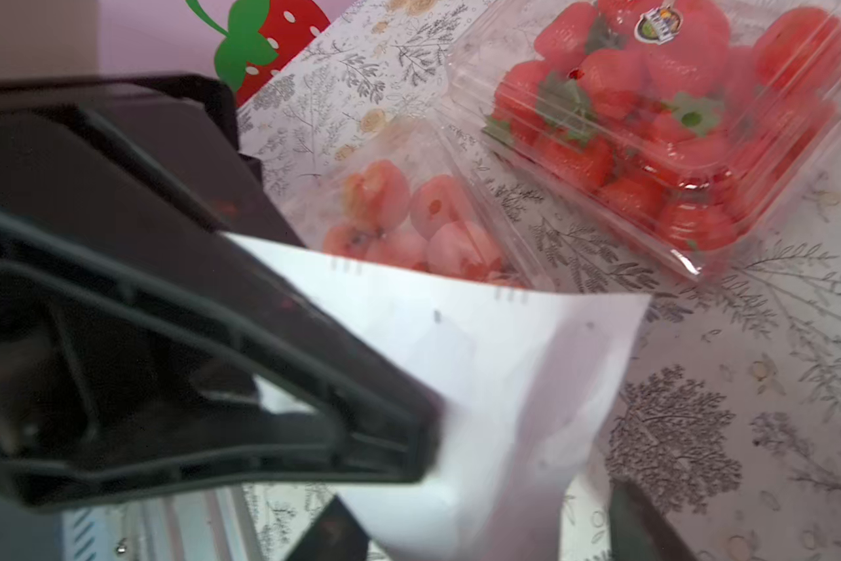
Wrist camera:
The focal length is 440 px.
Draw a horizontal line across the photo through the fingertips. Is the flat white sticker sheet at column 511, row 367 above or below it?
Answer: above
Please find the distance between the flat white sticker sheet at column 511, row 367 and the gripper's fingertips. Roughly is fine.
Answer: 2 in
